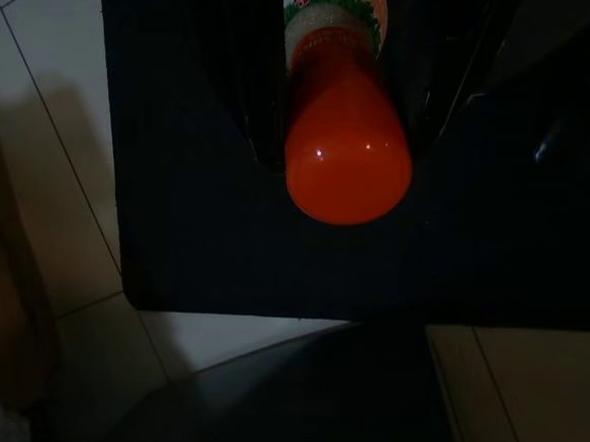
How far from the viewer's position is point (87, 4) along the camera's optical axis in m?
0.700

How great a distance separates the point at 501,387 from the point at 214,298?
540mm

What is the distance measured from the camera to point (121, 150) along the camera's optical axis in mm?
739

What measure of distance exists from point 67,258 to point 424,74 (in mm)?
886

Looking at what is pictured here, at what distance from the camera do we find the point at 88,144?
0.751m

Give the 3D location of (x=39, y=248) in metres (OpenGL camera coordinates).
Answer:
(-0.516, -0.055, -0.816)

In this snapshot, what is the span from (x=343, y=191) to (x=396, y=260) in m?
0.626

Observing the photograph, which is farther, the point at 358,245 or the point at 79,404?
the point at 79,404

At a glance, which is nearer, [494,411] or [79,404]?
[494,411]

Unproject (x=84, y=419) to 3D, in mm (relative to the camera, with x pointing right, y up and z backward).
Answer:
(-454, -428, -868)

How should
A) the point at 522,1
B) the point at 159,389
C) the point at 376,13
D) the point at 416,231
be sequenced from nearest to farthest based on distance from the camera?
the point at 522,1 → the point at 376,13 → the point at 416,231 → the point at 159,389

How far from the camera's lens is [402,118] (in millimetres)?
75

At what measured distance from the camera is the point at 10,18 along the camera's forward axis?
0.735m

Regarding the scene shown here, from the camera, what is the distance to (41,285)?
2.715 ft

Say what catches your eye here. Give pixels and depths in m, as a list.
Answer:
- black mat (200, 173): 0.717 m
- orange bottle (348, 157): 0.071 m

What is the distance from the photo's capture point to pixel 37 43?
733mm

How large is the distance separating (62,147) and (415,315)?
71.9 centimetres

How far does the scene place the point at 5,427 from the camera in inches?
22.29
